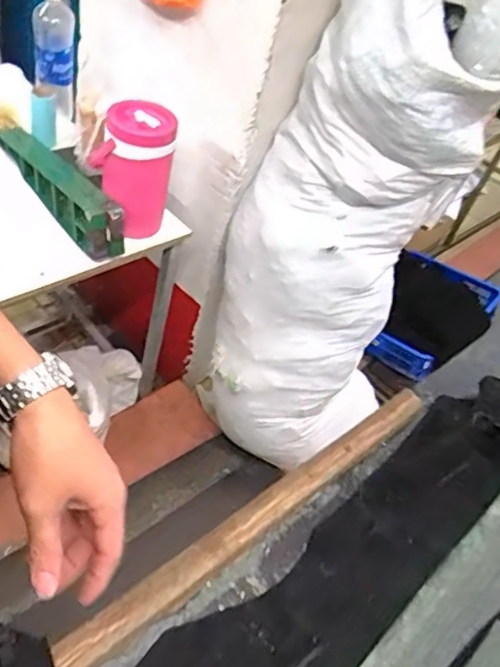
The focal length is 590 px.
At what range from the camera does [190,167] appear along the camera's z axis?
1.463 meters

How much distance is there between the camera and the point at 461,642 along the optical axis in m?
0.498

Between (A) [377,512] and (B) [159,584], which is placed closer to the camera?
(B) [159,584]

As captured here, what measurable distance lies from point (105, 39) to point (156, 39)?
7.70 inches

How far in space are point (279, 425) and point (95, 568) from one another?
1.033 meters

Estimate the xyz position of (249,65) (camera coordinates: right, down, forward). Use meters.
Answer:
(-0.001, -0.571, 1.230)

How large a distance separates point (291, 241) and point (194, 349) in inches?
25.97

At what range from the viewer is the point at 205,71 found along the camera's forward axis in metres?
1.310

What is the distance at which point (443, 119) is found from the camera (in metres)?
1.056

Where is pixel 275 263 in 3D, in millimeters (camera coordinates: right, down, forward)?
(55, -153, 1271)

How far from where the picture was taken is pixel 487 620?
20.26 inches

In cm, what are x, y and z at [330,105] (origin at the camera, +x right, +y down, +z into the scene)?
(15.9, -45.3, 115.9)

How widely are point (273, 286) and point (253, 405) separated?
12.29 inches

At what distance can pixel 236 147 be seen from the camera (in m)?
1.341

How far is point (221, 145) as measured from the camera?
4.457 feet

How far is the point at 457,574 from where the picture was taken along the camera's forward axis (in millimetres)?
534

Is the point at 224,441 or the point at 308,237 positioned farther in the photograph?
the point at 224,441

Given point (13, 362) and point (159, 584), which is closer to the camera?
point (13, 362)

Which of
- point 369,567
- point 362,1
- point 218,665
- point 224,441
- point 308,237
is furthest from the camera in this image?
point 224,441

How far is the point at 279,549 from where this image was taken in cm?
53.9

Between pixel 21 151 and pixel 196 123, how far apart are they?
412 millimetres

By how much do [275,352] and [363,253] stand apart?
302 millimetres

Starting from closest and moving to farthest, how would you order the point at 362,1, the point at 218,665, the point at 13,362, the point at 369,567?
1. the point at 13,362
2. the point at 218,665
3. the point at 369,567
4. the point at 362,1
